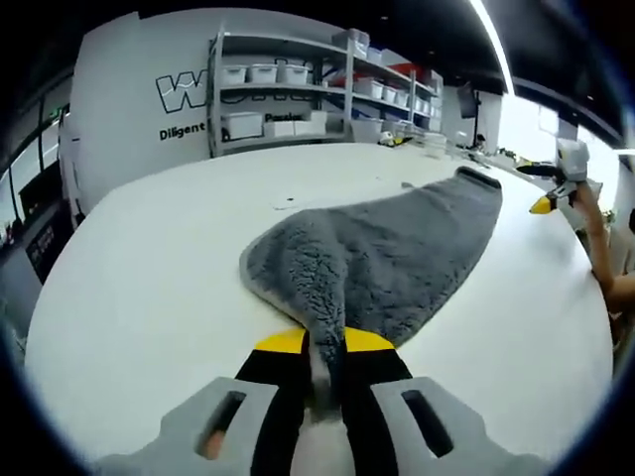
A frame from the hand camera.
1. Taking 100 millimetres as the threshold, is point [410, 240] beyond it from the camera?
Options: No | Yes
Yes
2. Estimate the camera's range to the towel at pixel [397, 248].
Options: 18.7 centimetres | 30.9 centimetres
18.7 centimetres
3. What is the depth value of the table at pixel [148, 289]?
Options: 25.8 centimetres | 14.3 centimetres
14.3 centimetres
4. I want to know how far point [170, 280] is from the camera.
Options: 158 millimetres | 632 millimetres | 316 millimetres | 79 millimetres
158 millimetres
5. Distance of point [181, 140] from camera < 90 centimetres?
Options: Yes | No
No
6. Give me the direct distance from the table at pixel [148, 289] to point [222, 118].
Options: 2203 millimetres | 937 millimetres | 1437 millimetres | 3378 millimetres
2203 millimetres
